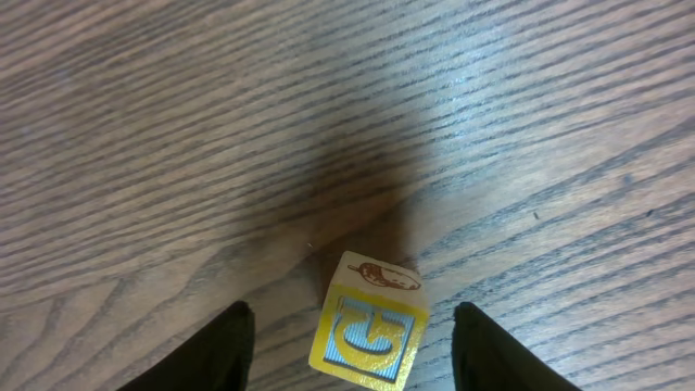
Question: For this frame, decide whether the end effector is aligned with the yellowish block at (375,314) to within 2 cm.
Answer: Yes.

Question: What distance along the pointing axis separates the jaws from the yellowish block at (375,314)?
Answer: 0.6 cm.

